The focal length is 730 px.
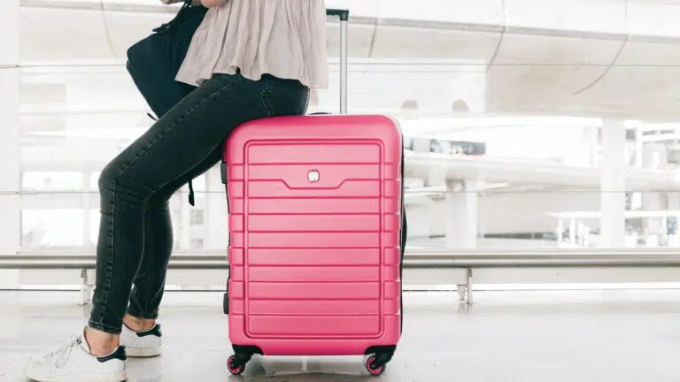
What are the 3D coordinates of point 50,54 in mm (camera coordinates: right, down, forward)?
(-1192, -562, 2988)

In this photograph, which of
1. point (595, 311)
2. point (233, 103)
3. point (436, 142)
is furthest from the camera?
point (436, 142)

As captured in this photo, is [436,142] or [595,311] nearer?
[595,311]

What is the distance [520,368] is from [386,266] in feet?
1.34

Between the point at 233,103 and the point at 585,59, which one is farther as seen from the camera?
the point at 585,59

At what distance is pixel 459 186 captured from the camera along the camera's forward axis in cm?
298

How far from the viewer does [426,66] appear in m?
2.99

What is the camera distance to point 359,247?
5.01 ft

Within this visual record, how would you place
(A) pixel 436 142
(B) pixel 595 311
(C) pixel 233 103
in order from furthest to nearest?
(A) pixel 436 142, (B) pixel 595 311, (C) pixel 233 103

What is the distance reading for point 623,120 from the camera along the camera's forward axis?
3.01 metres

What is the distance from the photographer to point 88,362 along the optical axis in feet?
4.86

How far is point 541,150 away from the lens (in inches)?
117

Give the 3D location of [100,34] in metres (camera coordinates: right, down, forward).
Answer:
(-0.97, -0.64, 2.95)

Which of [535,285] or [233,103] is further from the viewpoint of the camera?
[535,285]

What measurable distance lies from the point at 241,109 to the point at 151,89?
10.2 inches

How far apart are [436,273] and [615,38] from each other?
121cm

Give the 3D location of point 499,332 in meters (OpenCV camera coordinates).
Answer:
(0.46, 0.41, 2.11)

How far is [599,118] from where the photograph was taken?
118 inches

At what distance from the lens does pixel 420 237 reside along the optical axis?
2.98m

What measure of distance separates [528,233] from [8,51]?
2.27m

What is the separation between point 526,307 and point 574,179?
0.68 m

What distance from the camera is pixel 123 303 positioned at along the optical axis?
1.50 m

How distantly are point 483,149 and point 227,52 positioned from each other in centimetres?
170
